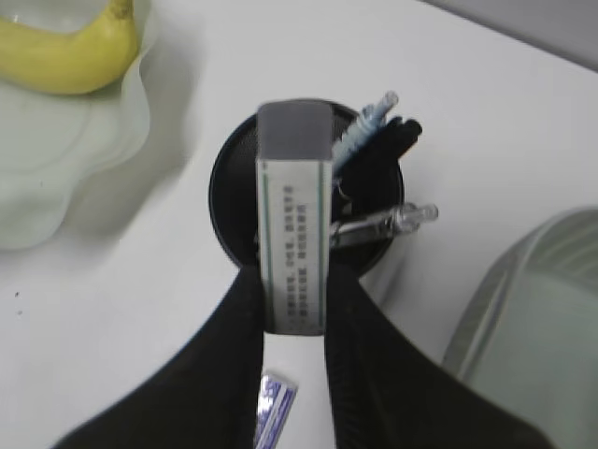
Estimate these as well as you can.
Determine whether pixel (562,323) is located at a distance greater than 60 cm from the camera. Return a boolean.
False
